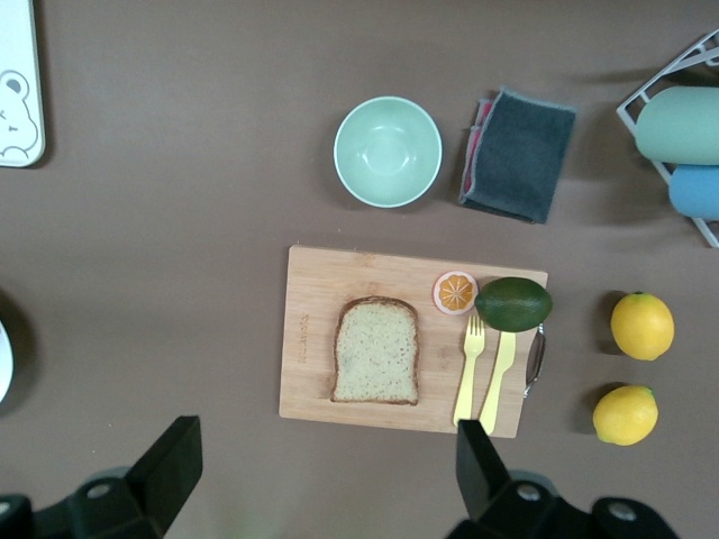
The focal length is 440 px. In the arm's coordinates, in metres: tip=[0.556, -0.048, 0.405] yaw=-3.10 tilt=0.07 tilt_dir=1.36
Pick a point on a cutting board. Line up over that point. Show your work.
Cutting board: pixel (326, 277)
Spot straight below the gripper: (355, 263)
Offset right in the image ~ -0.038 m
Offset up in the image ~ -0.018 m
Image right, in the arm's axes = (cos(yaw), sin(yaw)) = (cos(-3.10), sin(-3.10)) = (-0.999, -0.042)
Image up, in the arm's axes = (-sin(yaw), cos(yaw)) = (0.042, -0.999)
Move = offset right * image right + offset up * image up = -0.038 * (-0.999, -0.042) + (-0.018) * (0.042, -0.999) = (0.037, 0.020) m
New position = tip + move = (0.556, -0.048) + (0.037, 0.020) = (0.593, -0.028) m
Length of the move = sqrt(0.037**2 + 0.020**2) = 0.042 m
Lined up before moving (within 0.02 m)? 0.042 >= 0.02, so no
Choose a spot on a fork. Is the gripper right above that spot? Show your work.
Fork: pixel (475, 326)
Spot straight below the gripper: (355, 263)
Offset right in the image ~ 0.152 m
Offset up in the image ~ -0.081 m
Image right, in the arm's axes = (cos(yaw), sin(yaw)) = (cos(-3.10), sin(-3.10)) = (-0.999, -0.042)
Image up, in the arm's axes = (-sin(yaw), cos(yaw)) = (0.042, -0.999)
Move = offset right * image right + offset up * image up = 0.152 * (-0.999, -0.042) + (-0.081) * (0.042, -0.999) = (-0.155, 0.075) m
New position = tip + move = (0.556, -0.048) + (-0.155, 0.075) = (0.401, 0.027) m
Length of the move = sqrt((-0.155)**2 + 0.075**2) = 0.172 m
Lined up (within 0.02 m)? 0.172 >= 0.02, so no
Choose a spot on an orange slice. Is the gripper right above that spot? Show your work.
Orange slice: pixel (455, 289)
Spot straight below the gripper: (355, 263)
Offset right in the image ~ 0.125 m
Offset up in the image ~ -0.033 m
Image right, in the arm's axes = (cos(yaw), sin(yaw)) = (cos(-3.10), sin(-3.10)) = (-0.999, -0.042)
Image up, in the arm's axes = (-sin(yaw), cos(yaw)) = (0.042, -0.999)
Move = offset right * image right + offset up * image up = 0.125 * (-0.999, -0.042) + (-0.033) * (0.042, -0.999) = (-0.126, 0.028) m
New position = tip + move = (0.556, -0.048) + (-0.126, 0.028) = (0.430, -0.020) m
Length of the move = sqrt((-0.126)**2 + 0.028**2) = 0.129 m
Lined up (within 0.02 m)? 0.129 >= 0.02, so no
